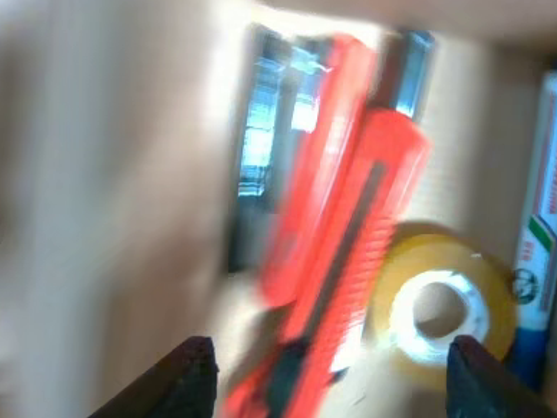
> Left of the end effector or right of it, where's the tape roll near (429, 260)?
right
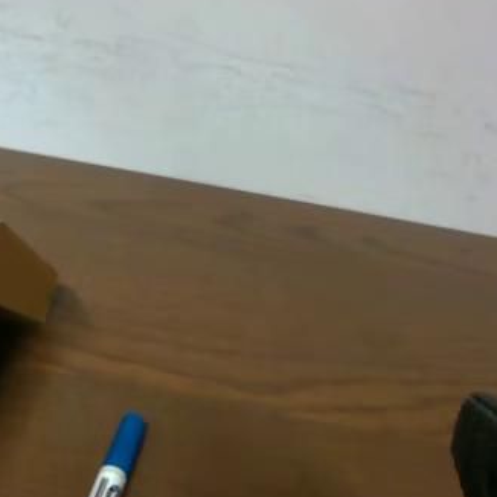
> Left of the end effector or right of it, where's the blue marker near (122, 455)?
left
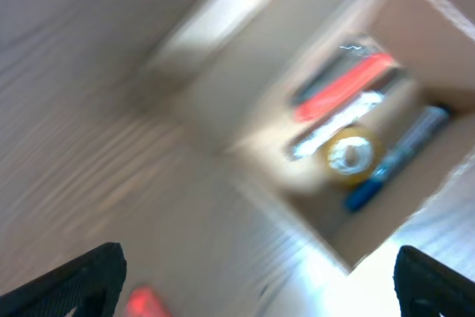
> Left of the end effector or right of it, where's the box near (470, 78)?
right
